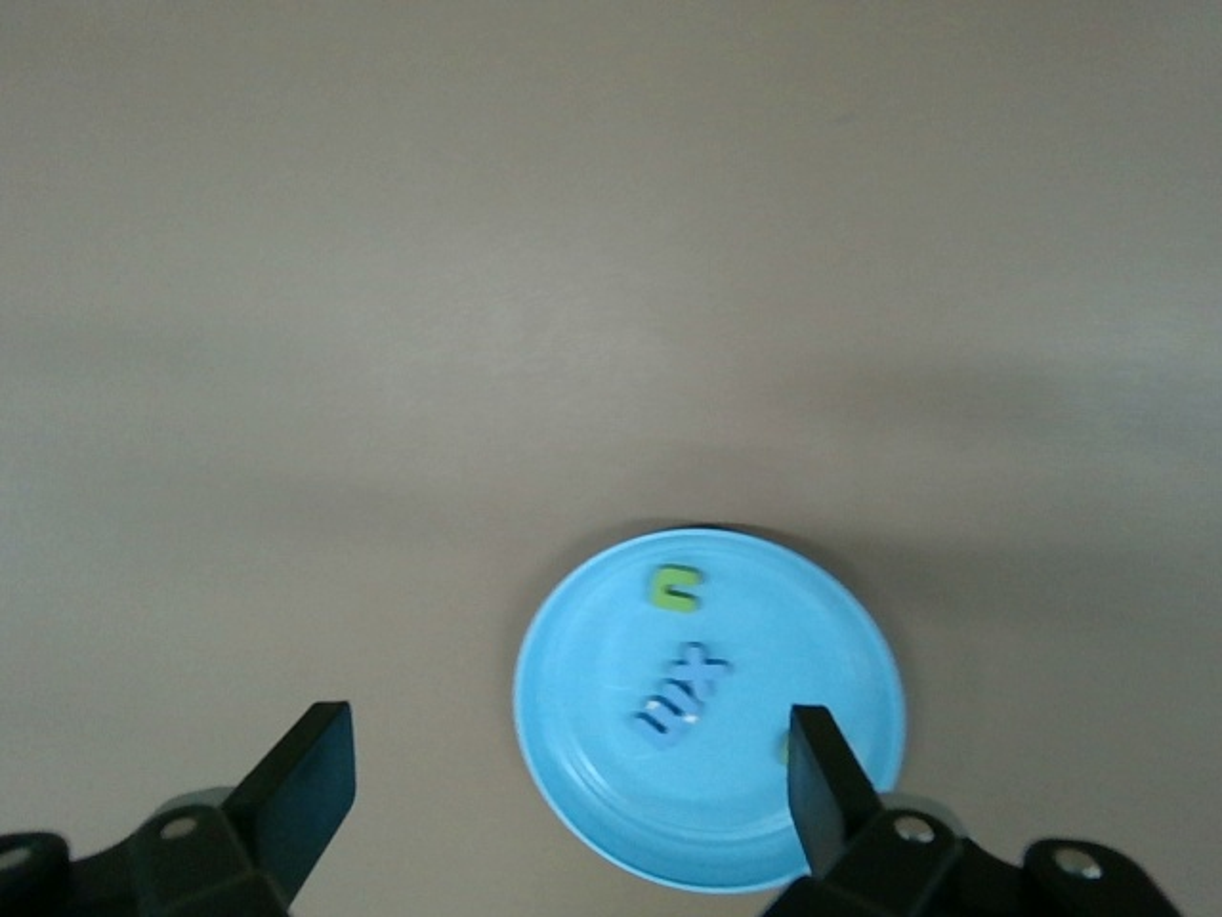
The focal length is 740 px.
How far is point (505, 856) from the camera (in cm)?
44.0
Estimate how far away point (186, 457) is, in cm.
44.4
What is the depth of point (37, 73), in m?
0.430
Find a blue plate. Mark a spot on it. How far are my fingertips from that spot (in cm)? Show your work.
Where the fingertips would meet: at (570, 746), depth ≈ 16.4 cm
Blue plate: at (669, 660), depth ≈ 40.2 cm
Forward = object depth − fingertip depth = 40.2 − 16.4 = 23.8 cm
Right of the fingertips ≈ 3.9 cm
Down from the fingertips ≈ 4.3 cm
Total distance = √(forward² + right² + down²) = √(23.8² + 3.9² + 4.3²) = 24.5 cm
